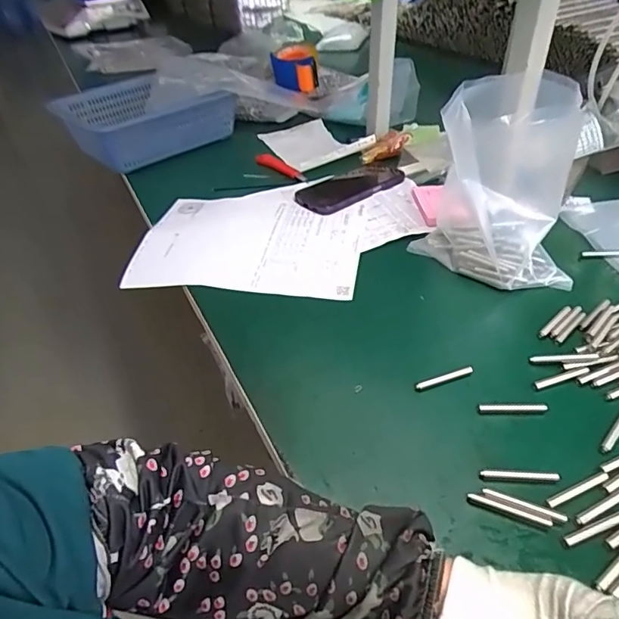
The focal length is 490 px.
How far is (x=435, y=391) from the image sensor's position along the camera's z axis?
45.1cm

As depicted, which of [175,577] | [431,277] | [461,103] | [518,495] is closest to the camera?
[175,577]

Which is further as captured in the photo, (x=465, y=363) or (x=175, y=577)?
(x=465, y=363)

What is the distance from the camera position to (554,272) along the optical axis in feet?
1.86

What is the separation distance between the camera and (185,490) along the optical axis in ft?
0.97

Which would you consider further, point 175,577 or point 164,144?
point 164,144

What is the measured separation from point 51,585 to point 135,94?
3.118 ft

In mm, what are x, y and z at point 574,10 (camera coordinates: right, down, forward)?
(617, -695, 1130)

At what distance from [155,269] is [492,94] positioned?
451 mm

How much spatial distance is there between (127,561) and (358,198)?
568mm

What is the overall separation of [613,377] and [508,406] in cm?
10.9

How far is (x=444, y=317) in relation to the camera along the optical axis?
0.53 meters

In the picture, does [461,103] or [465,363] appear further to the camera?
[461,103]

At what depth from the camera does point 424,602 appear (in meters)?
0.27

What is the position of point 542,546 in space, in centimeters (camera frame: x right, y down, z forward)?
(16.5, 16.8, 34.4)

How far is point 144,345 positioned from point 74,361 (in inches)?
12.98

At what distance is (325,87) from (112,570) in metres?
1.09

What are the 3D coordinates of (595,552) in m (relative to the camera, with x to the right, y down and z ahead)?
(0.199, 0.169, 0.338)

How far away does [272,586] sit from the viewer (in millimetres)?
295

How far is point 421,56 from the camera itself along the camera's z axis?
4.919 feet

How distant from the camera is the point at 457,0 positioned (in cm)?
133.6

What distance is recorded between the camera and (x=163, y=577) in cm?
28.8

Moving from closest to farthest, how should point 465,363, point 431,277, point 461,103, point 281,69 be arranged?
point 465,363 < point 461,103 < point 431,277 < point 281,69
